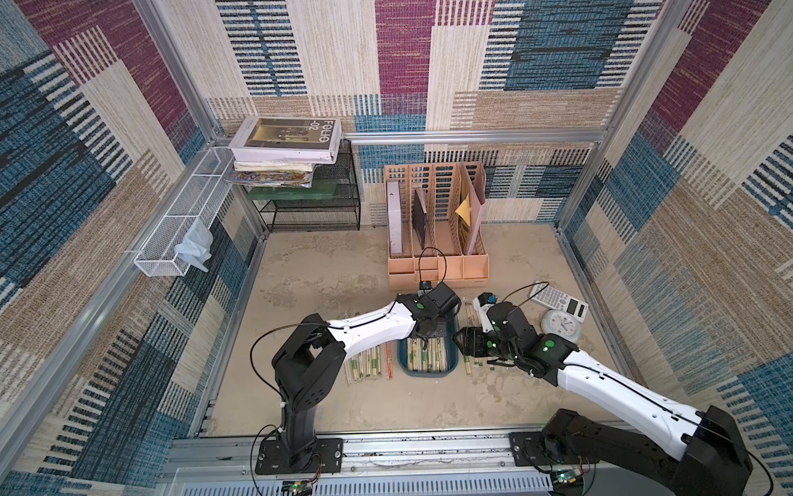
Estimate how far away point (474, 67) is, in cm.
82.5
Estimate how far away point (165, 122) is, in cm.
77.8
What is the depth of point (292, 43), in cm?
77.1
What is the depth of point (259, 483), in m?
0.720
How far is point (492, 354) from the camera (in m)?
0.700
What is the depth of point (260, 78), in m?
0.832
